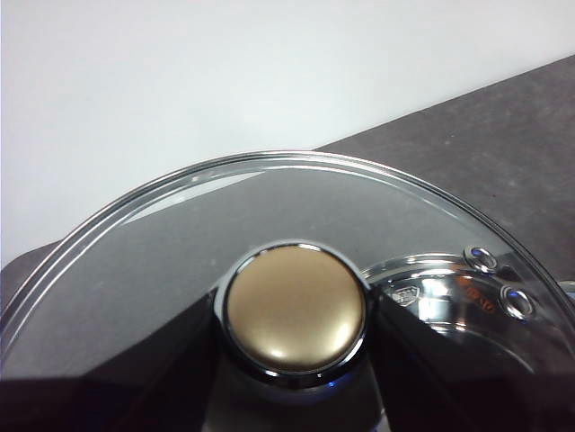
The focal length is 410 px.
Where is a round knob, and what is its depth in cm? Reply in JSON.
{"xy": [294, 305], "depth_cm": 10.3}
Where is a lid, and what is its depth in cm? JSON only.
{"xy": [114, 310], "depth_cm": 17.2}
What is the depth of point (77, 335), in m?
0.164
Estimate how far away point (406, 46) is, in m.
0.740
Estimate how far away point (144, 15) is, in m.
0.576
